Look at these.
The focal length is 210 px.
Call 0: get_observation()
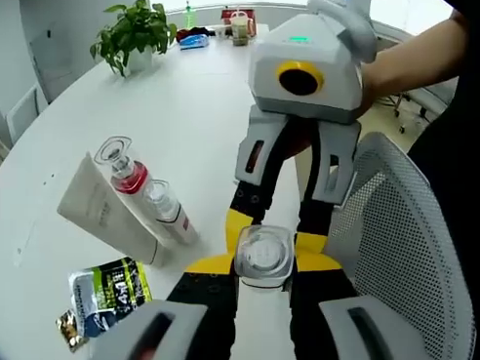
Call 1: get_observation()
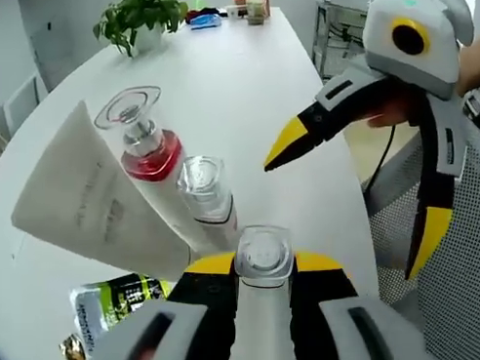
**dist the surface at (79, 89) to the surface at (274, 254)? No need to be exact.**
0.85 m

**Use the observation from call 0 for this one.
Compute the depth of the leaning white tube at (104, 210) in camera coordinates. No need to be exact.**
0.16 m

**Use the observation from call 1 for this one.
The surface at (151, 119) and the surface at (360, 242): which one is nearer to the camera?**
the surface at (151, 119)

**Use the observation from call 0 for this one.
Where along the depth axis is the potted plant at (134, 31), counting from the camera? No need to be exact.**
0.56 m

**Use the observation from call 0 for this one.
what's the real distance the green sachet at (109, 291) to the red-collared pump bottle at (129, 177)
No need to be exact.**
0.19 m

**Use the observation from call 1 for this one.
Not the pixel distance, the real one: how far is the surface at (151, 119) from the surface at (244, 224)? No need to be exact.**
0.16 m

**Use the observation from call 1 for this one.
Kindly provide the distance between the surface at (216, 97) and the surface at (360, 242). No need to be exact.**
0.35 m

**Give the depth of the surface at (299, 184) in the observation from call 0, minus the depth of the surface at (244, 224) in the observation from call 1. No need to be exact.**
0.12 m

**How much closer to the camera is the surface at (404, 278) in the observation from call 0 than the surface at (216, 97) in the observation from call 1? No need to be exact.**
0.23 m

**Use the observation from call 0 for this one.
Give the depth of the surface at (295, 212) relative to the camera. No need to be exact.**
0.31 m

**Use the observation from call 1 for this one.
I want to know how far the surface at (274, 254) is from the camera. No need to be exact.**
0.10 m

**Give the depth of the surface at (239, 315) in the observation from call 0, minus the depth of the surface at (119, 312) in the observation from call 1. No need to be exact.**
0.05 m

